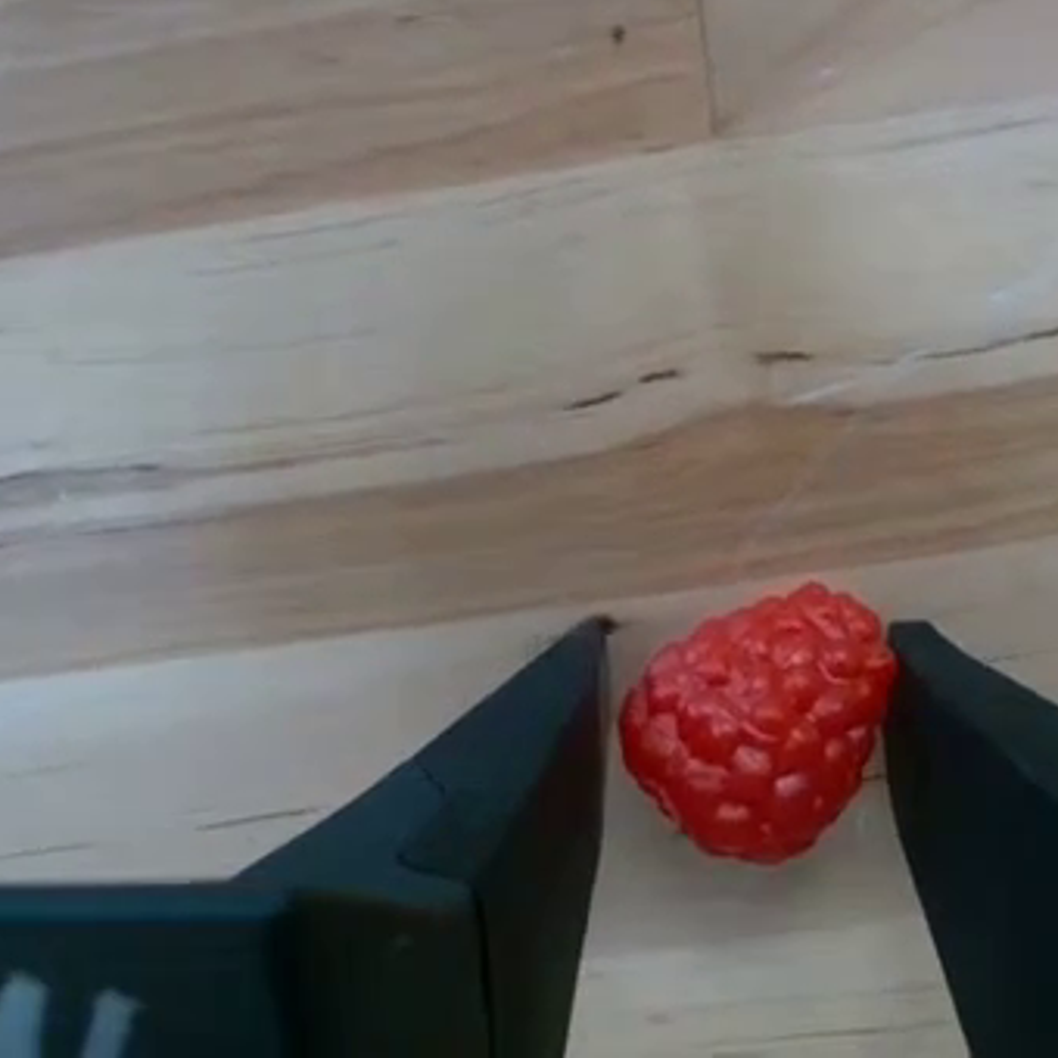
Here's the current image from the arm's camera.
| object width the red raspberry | 2.8 cm |
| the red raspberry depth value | 9.4 cm |
